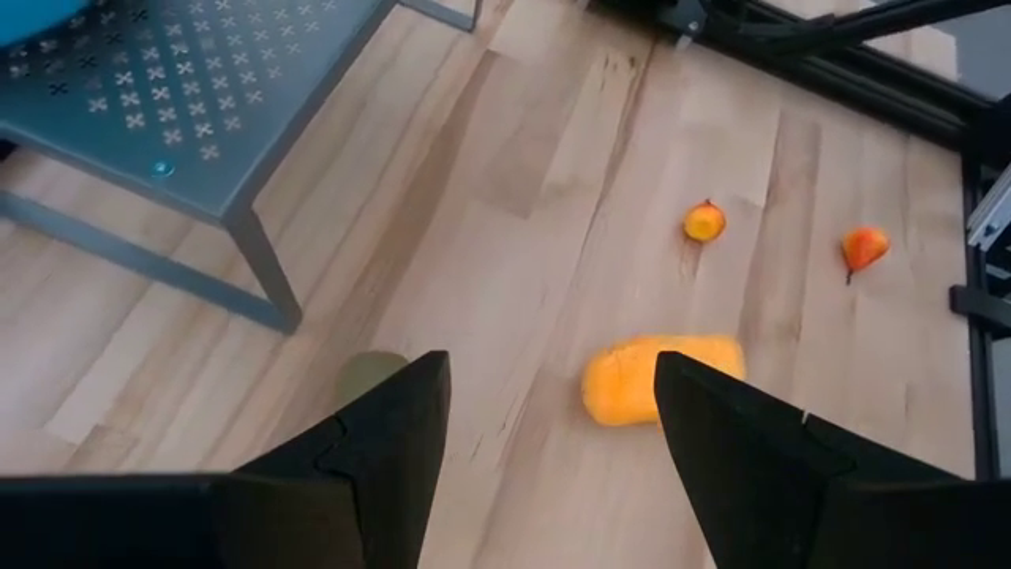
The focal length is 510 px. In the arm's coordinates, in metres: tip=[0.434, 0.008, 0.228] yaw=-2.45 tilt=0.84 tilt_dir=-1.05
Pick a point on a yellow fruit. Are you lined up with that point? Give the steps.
Yellow fruit: at (620, 400)
Spot straight below the gripper: (458, 492)
Error right in the picture ≈ 0.092 m
Error up in the picture ≈ 0.048 m
Picture right, in the arm's axes = (cos(yaw), sin(yaw)) = (cos(-2.45), sin(-2.45)) = (-0.770, -0.638)
Picture up, in the arm's axes = (-sin(yaw), cos(yaw)) = (0.638, -0.770)
Move = error right × picture right + error up × picture up = 0.092 × (-0.770, -0.638) + 0.048 × (0.638, -0.770) = (-0.040, -0.096) m
Goal = tip + move = (0.434, 0.008) + (-0.040, -0.096) = (0.394, -0.088) m
Length of the move = √((-0.040)² + (-0.096)²) = 0.104 m
Lined up (within 0.02 m)? 0.104 ≥ 0.02, so no
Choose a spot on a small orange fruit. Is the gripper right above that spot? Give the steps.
Small orange fruit: at (703, 218)
Spot straight below the gripper: (458, 492)
Error right in the picture ≈ 0.178 m
Error up in the picture ≈ 0.196 m
Picture right, in the arm's axes = (cos(yaw), sin(yaw)) = (cos(-2.45), sin(-2.45)) = (-0.770, -0.638)
Picture up, in the arm's axes = (-sin(yaw), cos(yaw)) = (0.638, -0.770)
Move = error right × picture right + error up × picture up = 0.178 × (-0.770, -0.638) + 0.196 × (0.638, -0.770) = (-0.012, -0.264) m
Goal = tip + move = (0.434, 0.008) + (-0.012, -0.264) = (0.422, -0.256) m
Length of the move = √((-0.012)² + (-0.264)²) = 0.264 m
Lined up (within 0.02 m)? 0.264 ≥ 0.02, so no
